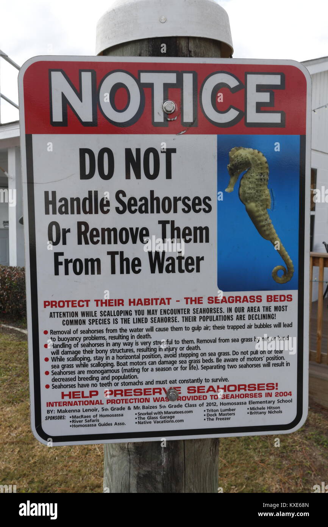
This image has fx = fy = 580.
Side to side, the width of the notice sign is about 18 inches.
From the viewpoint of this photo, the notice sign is 36 inches away.
